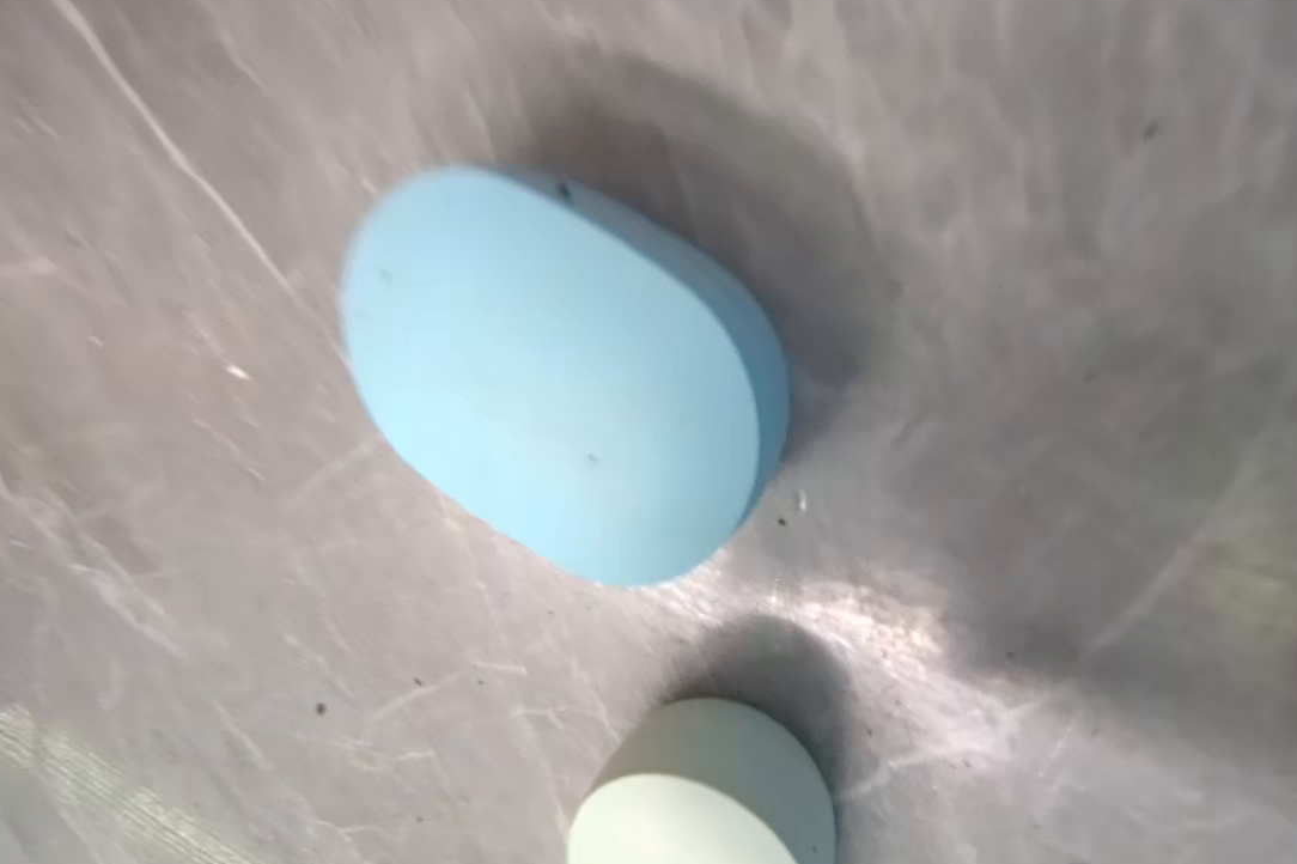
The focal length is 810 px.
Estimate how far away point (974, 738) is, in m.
0.12
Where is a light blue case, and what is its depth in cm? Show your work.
Location: (570, 370)
Opposite edges: (351, 243), (763, 488)
Size in pixels = √((763 - 351)² + (488 - 243)²) = 479 px
True size ≈ 5.9 cm
Depth = focal length · true size / size in pixels = 810 · 5.9 / 479 = 10.0 cm
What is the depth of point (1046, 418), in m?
0.10
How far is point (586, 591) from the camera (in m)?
0.14
